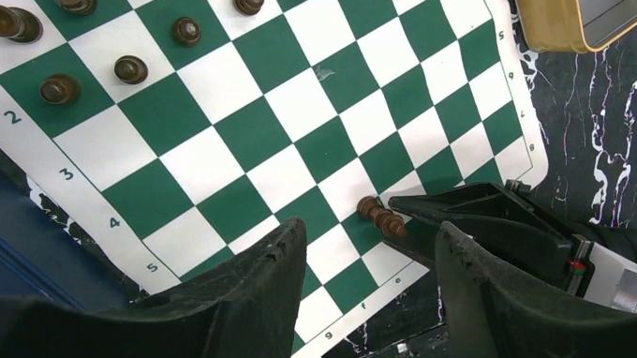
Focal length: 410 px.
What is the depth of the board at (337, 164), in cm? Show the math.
Actual size ≈ 39.7 cm
Edge pixels: (18, 164), (545, 164)
Apparent size = 545 − 18 = 527 px
Depth = focal length × actual size ÷ apparent size = 410 × 39.7 ÷ 527 = 30.9 cm
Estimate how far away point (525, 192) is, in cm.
30.5
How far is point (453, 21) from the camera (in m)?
0.306
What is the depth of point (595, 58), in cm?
39.0
